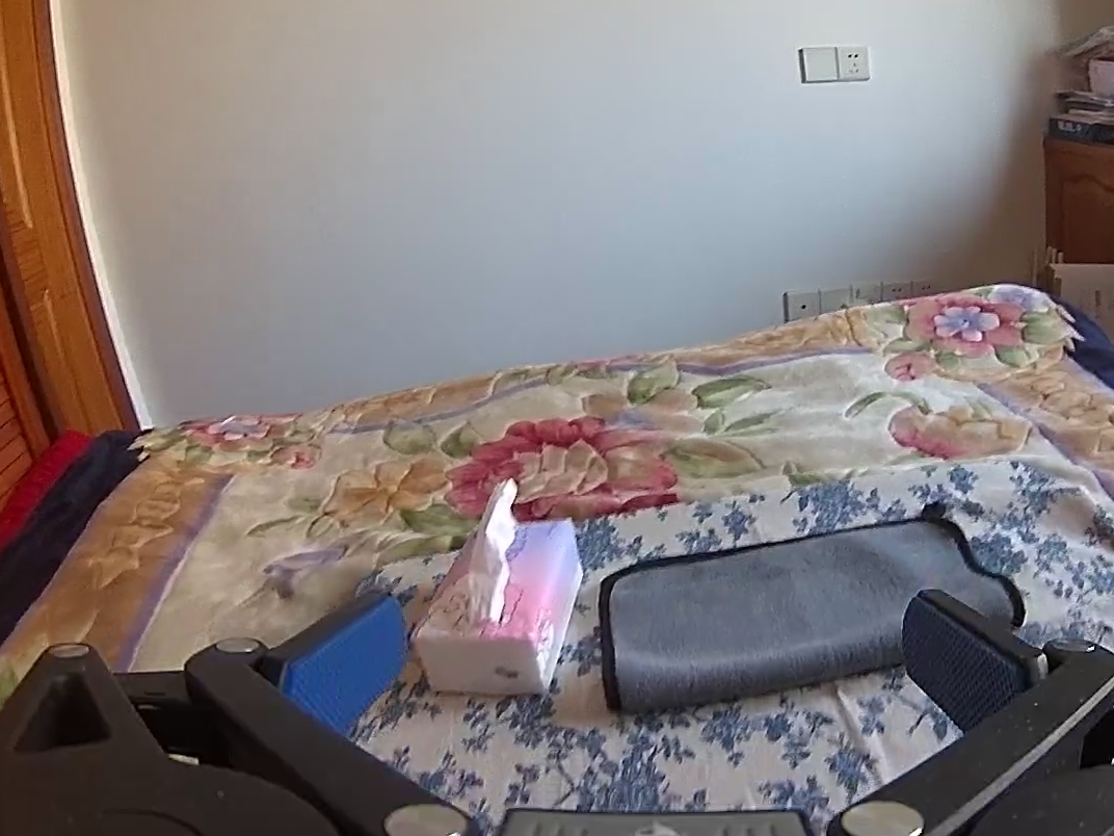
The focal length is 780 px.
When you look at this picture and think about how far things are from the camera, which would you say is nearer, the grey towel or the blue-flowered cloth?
Comparing how far the grey towel and the blue-flowered cloth are from the camera, the nearer is the blue-flowered cloth.
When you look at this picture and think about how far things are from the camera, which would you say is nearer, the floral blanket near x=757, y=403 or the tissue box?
Comparing how far the floral blanket and the tissue box are from the camera, the nearer is the tissue box.
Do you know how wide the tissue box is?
Width-wise, the tissue box comes in at 0.099 m.
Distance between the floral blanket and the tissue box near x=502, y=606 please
Taking depth into account, the floral blanket and the tissue box are 0.541 m apart.
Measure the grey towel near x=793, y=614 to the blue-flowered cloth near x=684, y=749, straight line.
Measured in 3D, the distance from the grey towel to the blue-flowered cloth is 0.147 m.
